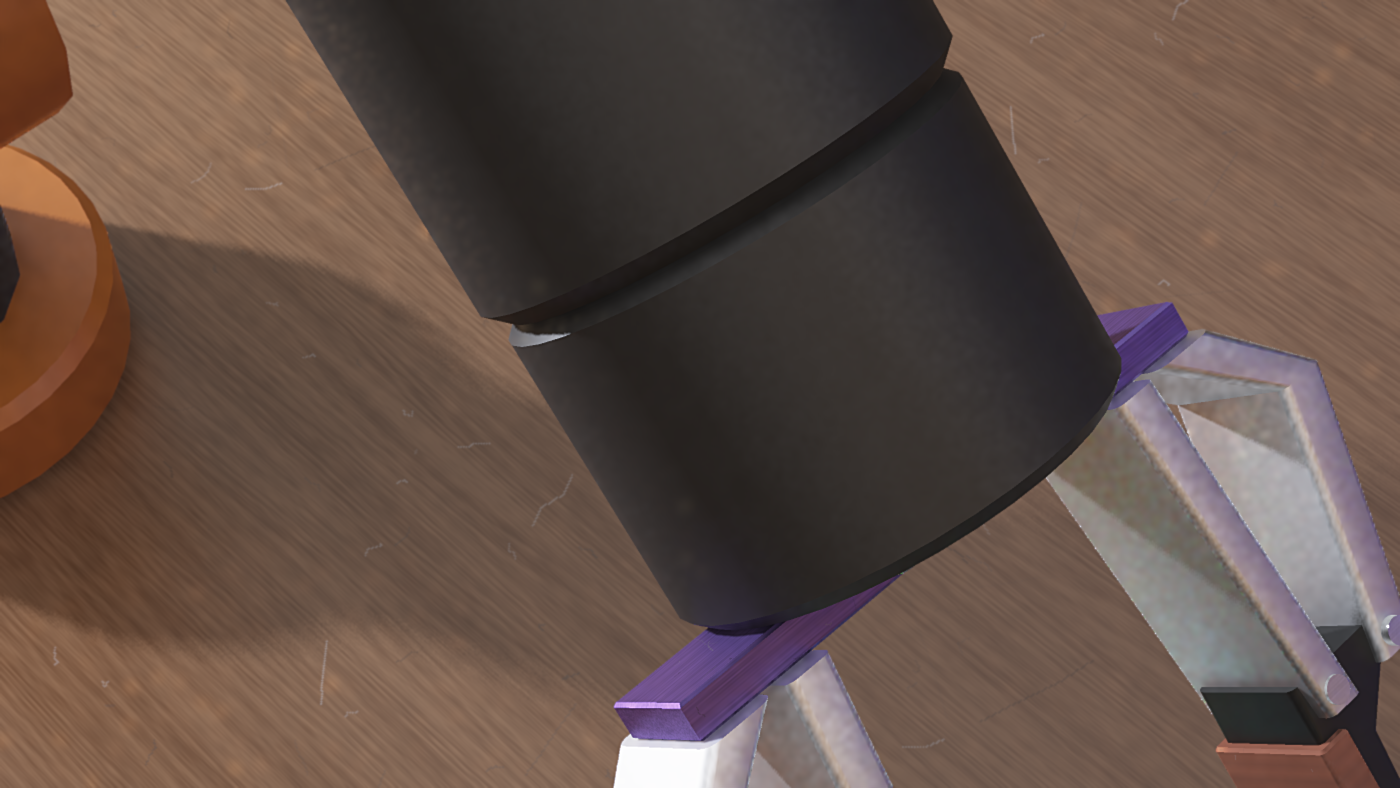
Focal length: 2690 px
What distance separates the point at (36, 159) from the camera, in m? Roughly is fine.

0.82

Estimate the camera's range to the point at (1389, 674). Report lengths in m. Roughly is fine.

0.74

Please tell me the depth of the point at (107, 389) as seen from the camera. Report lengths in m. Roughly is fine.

0.80

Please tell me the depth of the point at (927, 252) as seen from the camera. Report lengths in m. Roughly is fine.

0.34

